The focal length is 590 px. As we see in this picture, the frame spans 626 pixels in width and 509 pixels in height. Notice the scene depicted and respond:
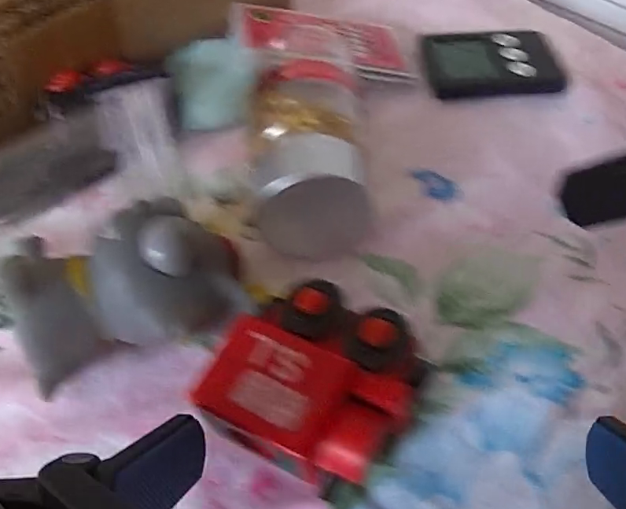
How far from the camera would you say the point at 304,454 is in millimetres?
131

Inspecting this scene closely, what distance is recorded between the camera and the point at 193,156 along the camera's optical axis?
24.4 centimetres

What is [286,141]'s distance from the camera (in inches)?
7.33

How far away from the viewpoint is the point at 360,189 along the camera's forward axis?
17.9 cm

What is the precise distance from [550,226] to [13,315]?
0.185 meters

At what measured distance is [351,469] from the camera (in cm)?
13.1

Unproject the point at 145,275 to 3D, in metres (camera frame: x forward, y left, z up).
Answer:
(0.153, 0.045, -0.005)

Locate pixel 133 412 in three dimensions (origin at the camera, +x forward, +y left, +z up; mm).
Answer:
(171, 56, -48)

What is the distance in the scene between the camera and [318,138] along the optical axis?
185mm

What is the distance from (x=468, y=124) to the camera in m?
0.249

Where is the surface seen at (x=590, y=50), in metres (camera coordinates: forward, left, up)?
(0.291, -0.153, 0.118)

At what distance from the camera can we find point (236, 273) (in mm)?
182

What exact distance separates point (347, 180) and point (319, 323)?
49 millimetres

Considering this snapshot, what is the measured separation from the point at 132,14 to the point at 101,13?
0.016 m

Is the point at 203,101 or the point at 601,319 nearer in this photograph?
the point at 601,319

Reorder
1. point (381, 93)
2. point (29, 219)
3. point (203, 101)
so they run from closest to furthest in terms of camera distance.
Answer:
point (29, 219), point (203, 101), point (381, 93)

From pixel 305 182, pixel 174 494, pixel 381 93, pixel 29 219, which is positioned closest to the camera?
pixel 174 494

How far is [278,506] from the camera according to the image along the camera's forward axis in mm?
150

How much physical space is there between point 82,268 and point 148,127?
5.3 cm

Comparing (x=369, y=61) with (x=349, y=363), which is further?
(x=369, y=61)

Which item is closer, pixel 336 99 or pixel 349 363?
pixel 349 363

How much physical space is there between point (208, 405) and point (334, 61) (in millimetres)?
137

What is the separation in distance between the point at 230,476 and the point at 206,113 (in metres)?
0.152
